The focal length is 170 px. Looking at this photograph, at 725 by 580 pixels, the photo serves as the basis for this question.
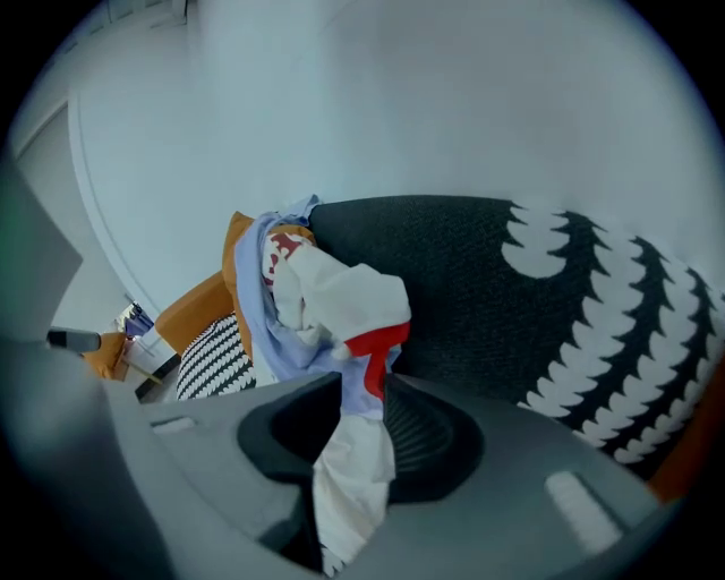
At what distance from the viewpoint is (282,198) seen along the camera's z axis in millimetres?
464

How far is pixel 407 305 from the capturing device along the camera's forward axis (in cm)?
14.1

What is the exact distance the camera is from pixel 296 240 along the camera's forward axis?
185 millimetres

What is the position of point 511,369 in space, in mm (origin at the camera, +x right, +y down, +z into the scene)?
(120, 65, 107)

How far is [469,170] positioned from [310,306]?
0.201 meters

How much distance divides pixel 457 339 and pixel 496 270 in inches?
2.73

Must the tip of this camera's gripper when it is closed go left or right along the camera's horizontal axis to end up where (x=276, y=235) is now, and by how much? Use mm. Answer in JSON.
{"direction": "left", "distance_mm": 104}

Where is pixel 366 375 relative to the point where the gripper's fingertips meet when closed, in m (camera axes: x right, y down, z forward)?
(0.009, 0.043, 0.075)

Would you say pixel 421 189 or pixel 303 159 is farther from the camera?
pixel 303 159

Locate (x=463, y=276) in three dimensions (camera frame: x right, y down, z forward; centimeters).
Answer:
(8.0, -1.1, 12.6)

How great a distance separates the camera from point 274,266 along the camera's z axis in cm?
18.4

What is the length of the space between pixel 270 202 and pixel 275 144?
26.6 centimetres

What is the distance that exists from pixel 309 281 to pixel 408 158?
0.177m

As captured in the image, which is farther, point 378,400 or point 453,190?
point 378,400

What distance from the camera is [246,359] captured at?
38.7 centimetres

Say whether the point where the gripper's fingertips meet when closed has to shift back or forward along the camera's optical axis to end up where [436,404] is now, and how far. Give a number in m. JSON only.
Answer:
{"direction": "back", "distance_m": 0.045}

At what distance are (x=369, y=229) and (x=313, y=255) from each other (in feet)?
0.245

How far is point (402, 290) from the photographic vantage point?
13.8cm

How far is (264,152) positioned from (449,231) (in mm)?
569

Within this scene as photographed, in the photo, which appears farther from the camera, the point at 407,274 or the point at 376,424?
the point at 376,424

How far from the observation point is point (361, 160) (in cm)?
20.9

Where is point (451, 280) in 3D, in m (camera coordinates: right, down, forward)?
(0.073, -0.008, 0.135)

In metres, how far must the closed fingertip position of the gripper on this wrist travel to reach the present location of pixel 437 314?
0.092

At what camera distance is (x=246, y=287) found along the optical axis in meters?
0.201

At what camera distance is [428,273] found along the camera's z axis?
0.490ft

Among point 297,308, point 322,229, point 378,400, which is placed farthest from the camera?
point 322,229

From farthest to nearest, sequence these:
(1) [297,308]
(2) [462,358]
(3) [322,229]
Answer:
1. (3) [322,229]
2. (1) [297,308]
3. (2) [462,358]
